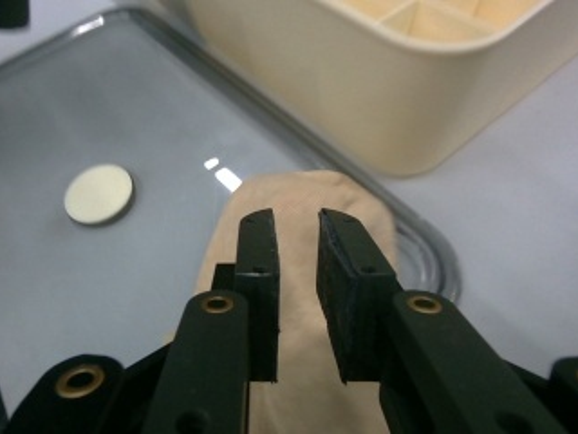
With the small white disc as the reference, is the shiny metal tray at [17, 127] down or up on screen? up
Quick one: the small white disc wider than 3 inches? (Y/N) N.
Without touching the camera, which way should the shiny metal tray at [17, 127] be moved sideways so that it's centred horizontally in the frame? right
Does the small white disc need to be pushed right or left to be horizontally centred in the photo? right
